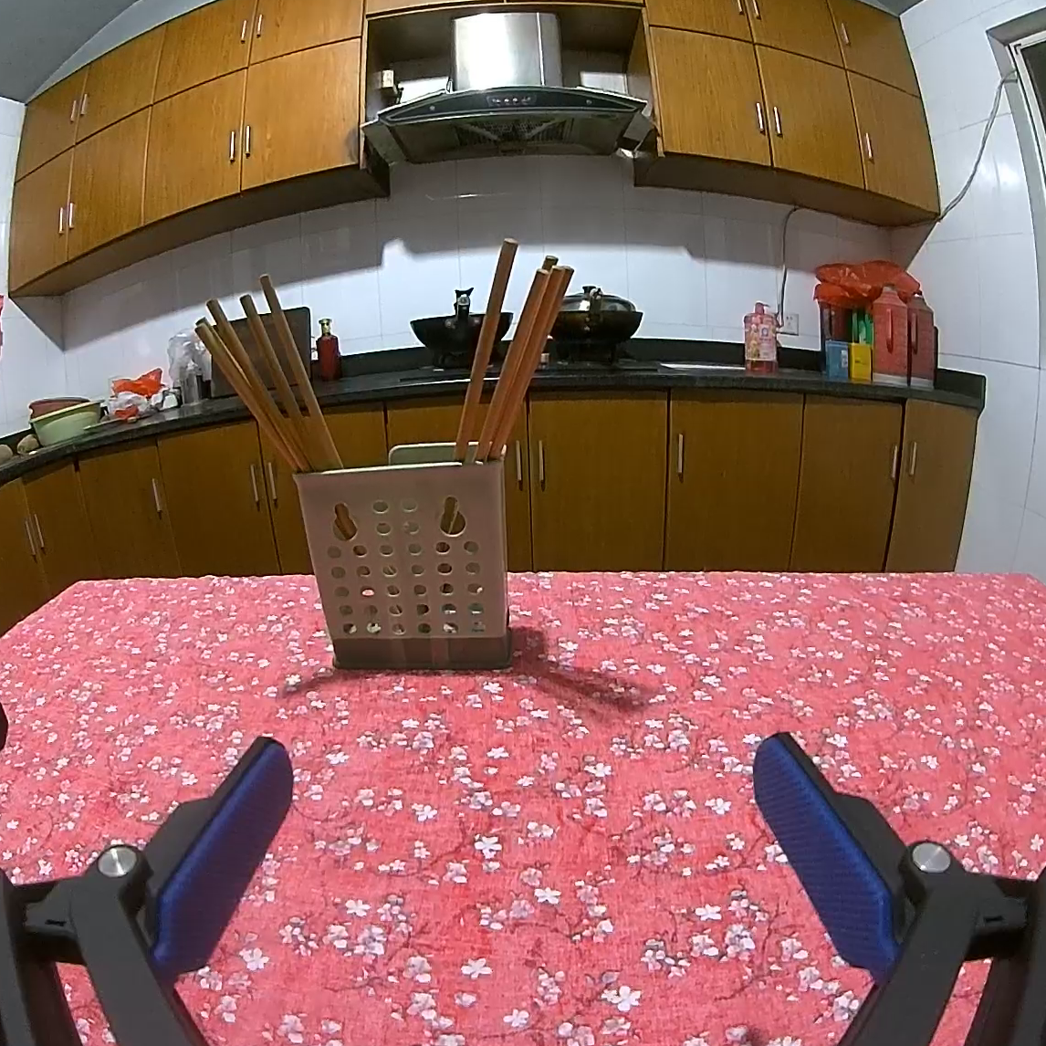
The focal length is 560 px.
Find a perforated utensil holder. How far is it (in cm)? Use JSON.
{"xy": [407, 541], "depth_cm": 34.2}
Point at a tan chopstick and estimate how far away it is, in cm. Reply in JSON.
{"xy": [326, 443], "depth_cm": 31.8}
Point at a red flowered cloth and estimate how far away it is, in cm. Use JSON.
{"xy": [524, 933], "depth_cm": 19.3}
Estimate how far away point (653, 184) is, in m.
1.579
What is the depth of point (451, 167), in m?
1.578
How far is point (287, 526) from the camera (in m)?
1.512
